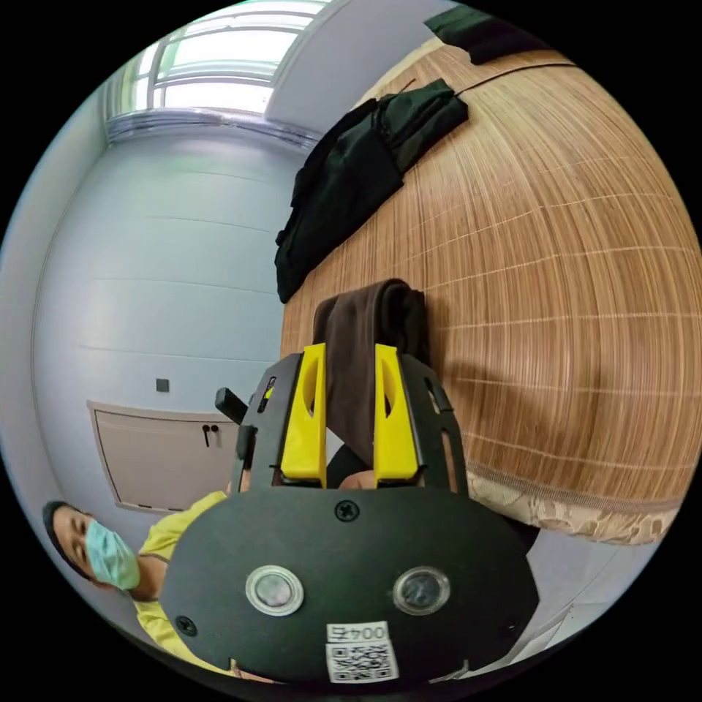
From this vantage point, how far off is the spot at pixel x=213, y=423, in m? The camera is 1.41 m from the spot at pixel x=213, y=423.
How do the spot at pixel x=455, y=307 and the spot at pixel x=226, y=471 compare, which is closer to the camera? I'd say the spot at pixel x=455, y=307.
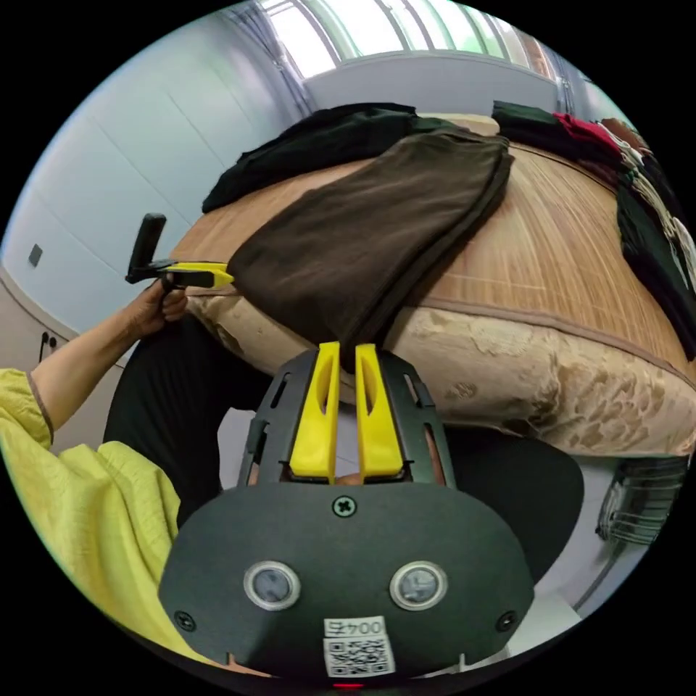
From this vantage point, how far off is the spot at pixel x=241, y=330, in m? The camera is 0.32 m from the spot at pixel x=241, y=330.
How do the spot at pixel x=204, y=226 and the spot at pixel x=438, y=214 compare, which is closer to the camera? I'd say the spot at pixel x=438, y=214.
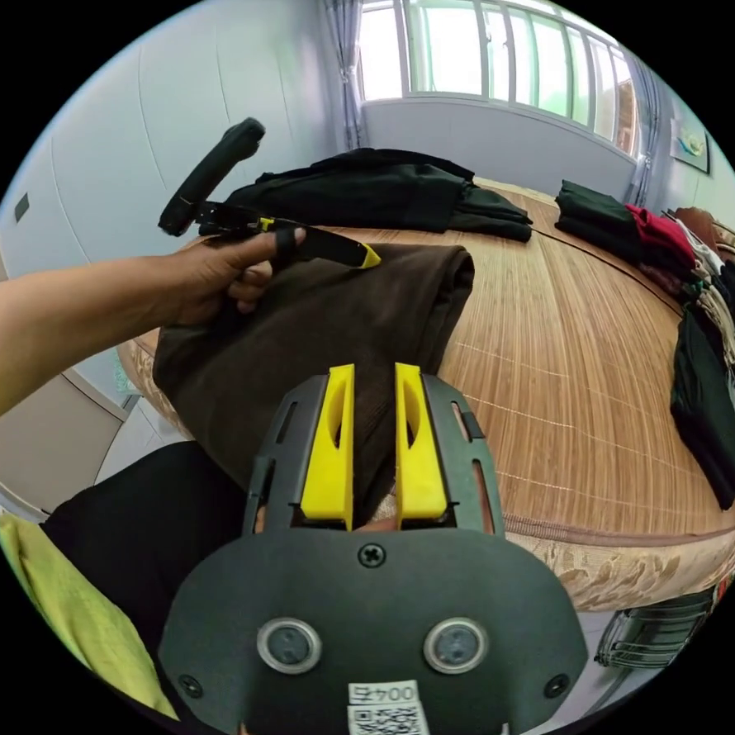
From this vantage point, how far off is the spot at pixel x=534, y=244, in m? The camera is 0.44 m from the spot at pixel x=534, y=244.
How do the spot at pixel x=529, y=504 and the spot at pixel x=450, y=225 compare, which is closer to the camera? I'd say the spot at pixel x=529, y=504.
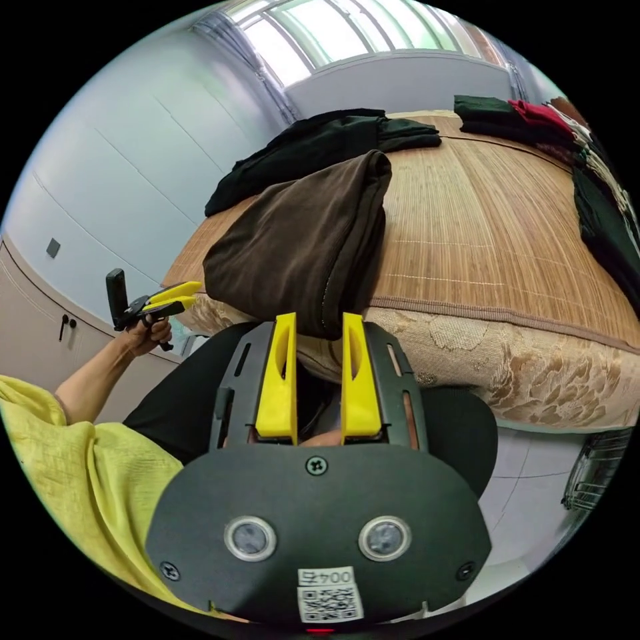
From this vantage point, how far off is the spot at pixel x=345, y=243, in m? The camera is 0.20 m from the spot at pixel x=345, y=243.
How do the spot at pixel x=405, y=269 and the spot at pixel x=193, y=261 compare, which is closer to the camera? I'd say the spot at pixel x=405, y=269.
